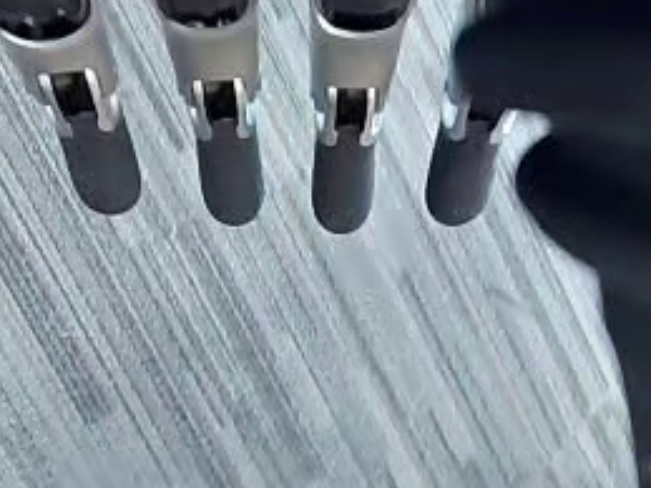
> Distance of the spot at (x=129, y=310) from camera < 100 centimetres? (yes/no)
yes
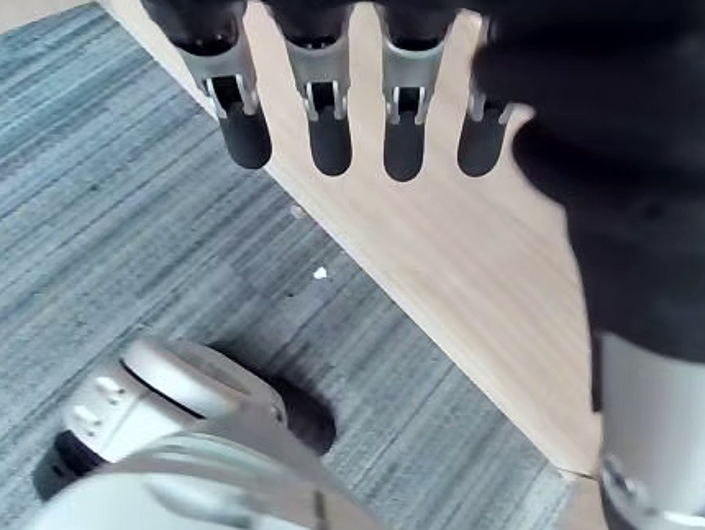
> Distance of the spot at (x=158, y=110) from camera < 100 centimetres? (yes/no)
yes
